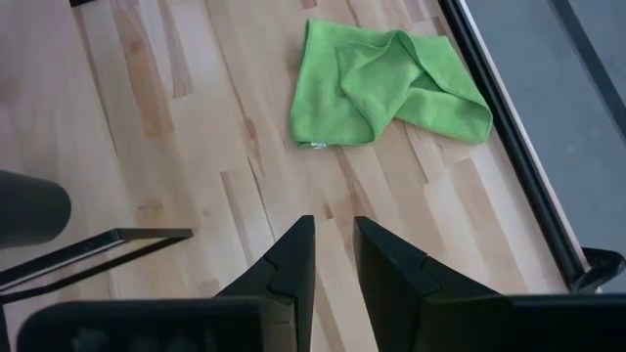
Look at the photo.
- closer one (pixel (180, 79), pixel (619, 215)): pixel (180, 79)
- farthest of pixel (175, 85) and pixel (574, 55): pixel (574, 55)
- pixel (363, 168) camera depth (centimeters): 45.6
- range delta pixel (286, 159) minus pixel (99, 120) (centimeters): 14.8
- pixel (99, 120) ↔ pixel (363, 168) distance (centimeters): 32.1
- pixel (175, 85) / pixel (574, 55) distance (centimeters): 185.4
